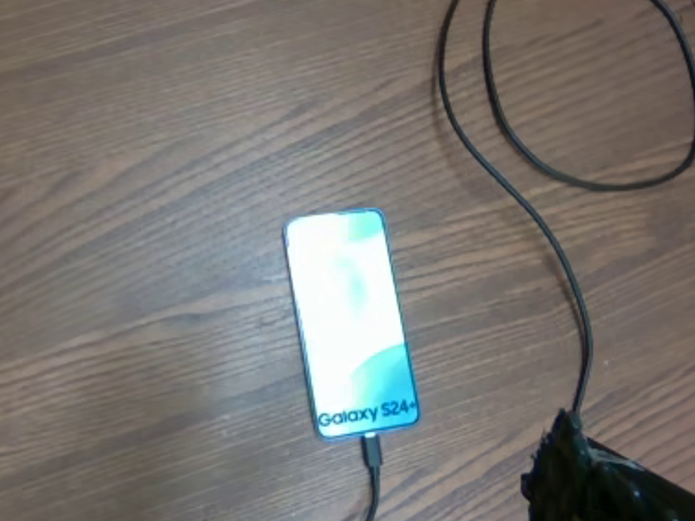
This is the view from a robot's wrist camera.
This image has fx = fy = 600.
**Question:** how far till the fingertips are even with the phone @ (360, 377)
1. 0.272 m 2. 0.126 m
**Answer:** 1

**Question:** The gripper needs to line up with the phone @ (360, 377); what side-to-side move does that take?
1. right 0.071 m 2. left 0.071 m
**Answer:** 1

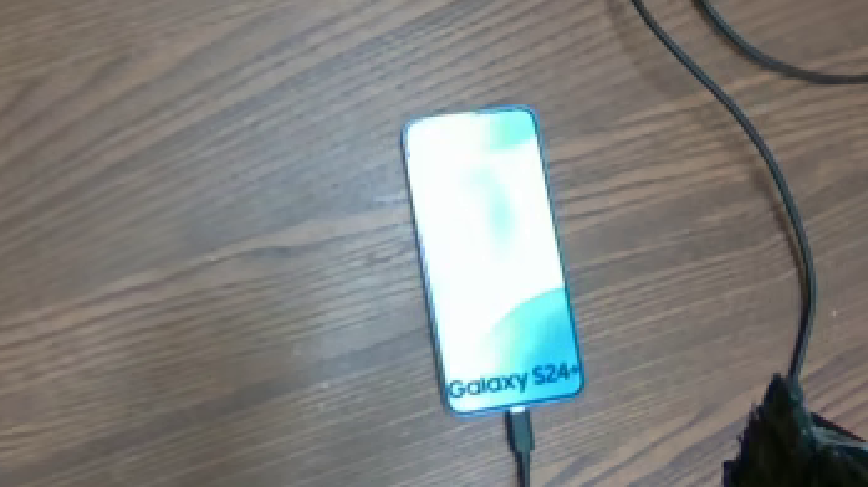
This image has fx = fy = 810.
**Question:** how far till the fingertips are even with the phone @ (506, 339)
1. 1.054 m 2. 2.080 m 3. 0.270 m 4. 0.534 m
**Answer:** 3

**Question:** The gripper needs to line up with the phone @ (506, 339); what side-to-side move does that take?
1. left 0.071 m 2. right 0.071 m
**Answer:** 2

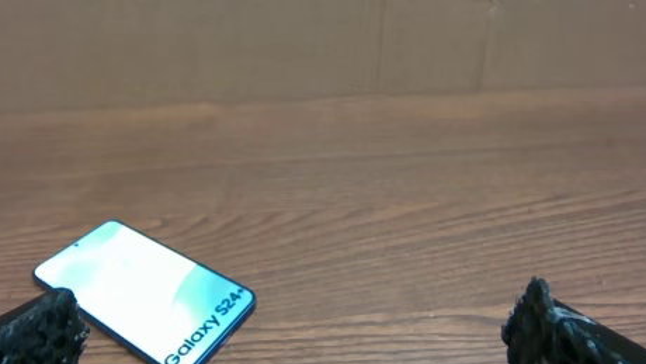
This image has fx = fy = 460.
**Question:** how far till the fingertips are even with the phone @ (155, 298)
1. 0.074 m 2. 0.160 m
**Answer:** 2

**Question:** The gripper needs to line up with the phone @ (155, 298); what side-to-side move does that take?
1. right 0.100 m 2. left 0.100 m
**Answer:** 2

